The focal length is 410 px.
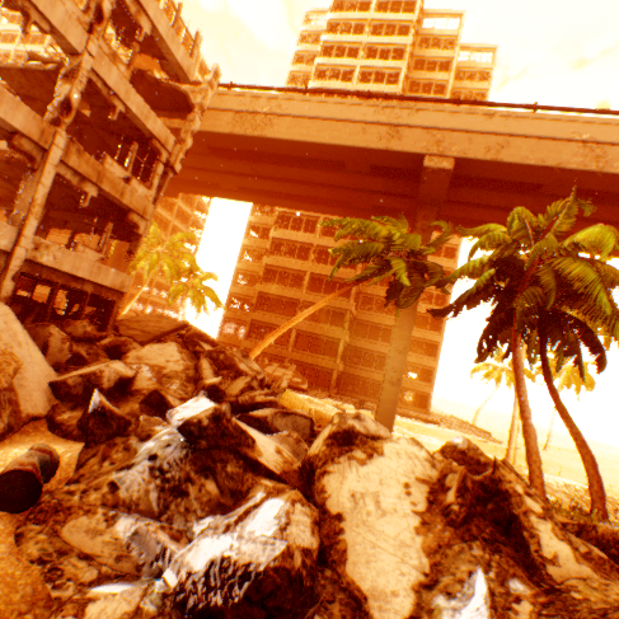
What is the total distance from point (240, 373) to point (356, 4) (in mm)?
51857

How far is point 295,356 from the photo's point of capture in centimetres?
4042

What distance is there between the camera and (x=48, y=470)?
5332 millimetres

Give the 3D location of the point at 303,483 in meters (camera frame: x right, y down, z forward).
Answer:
(-0.10, 2.43, 5.76)

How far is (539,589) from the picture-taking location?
13.6 feet

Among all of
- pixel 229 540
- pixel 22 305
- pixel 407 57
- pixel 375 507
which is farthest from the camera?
pixel 407 57

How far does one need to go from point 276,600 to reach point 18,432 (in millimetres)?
6614

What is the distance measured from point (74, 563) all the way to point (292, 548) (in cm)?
236

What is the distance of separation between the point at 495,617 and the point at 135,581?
3.29m

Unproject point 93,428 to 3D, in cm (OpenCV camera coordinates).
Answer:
(-341, 187, 626)

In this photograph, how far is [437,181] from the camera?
2460 centimetres

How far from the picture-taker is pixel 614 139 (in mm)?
21847

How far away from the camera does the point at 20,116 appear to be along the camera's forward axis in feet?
32.2

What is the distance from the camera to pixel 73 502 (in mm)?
4710

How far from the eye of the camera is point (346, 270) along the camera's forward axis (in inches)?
1626

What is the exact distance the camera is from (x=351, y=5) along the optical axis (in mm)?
47915

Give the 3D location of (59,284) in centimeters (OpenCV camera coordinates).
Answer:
(-785, -81, 1228)

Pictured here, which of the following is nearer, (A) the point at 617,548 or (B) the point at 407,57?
(A) the point at 617,548

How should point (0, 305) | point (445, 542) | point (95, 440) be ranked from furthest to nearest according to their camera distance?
point (0, 305) > point (95, 440) > point (445, 542)

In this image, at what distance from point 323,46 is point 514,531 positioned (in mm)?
52846

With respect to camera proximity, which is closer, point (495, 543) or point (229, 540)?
point (229, 540)

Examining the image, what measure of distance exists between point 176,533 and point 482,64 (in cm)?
6404

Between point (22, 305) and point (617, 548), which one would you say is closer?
point (617, 548)
